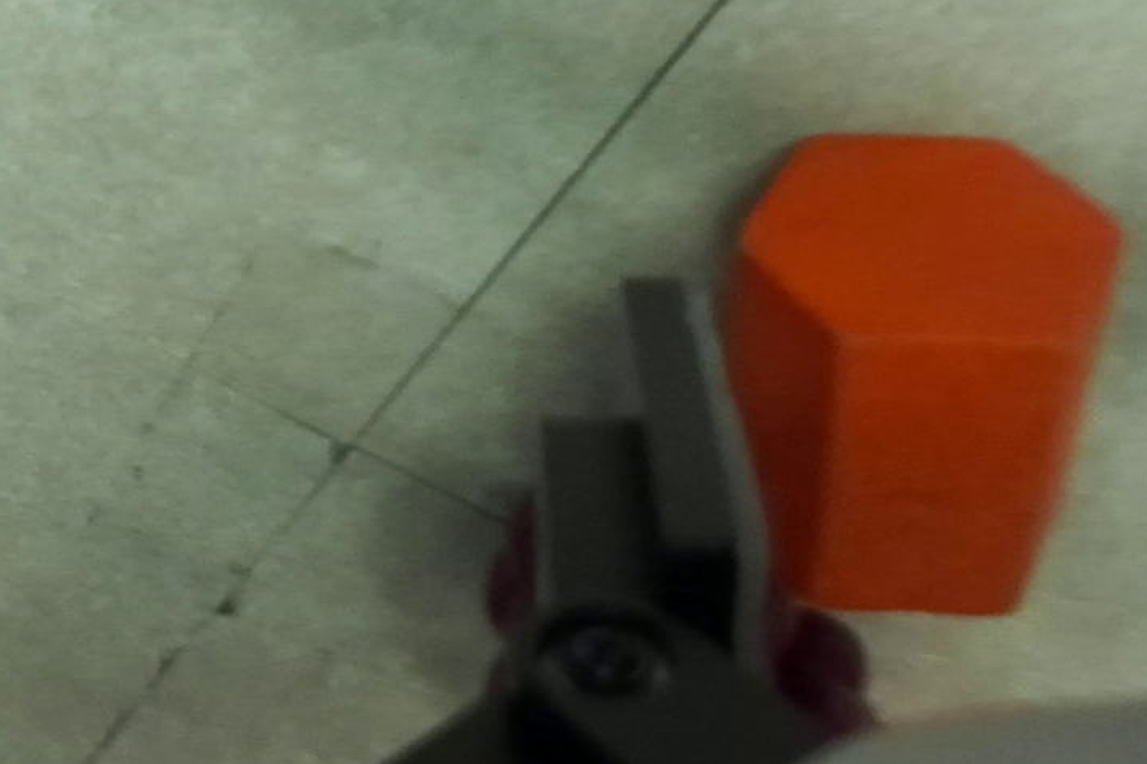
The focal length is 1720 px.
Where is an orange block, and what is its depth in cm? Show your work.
Pixel: (929, 248)
Endpoints: (874, 608), (946, 136)
Apparent span = sqrt((946 - 874)^2 + (608 - 136)^2) = 477 px
Physical span ≈ 5.2 cm
Depth = focal length * physical span / apparent span = 1720 * 5.2 / 477 = 18.8 cm
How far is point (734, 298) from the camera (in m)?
0.183
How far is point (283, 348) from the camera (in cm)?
22.1
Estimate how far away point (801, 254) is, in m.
0.176
